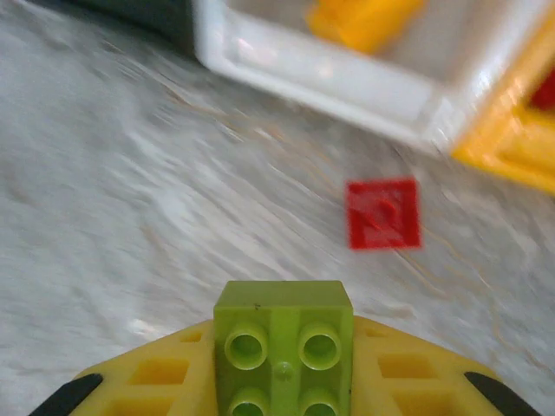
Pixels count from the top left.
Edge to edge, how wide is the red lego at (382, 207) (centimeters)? 3.1
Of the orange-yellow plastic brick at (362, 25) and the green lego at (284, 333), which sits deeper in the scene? orange-yellow plastic brick
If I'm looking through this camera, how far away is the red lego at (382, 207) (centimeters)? 15.4
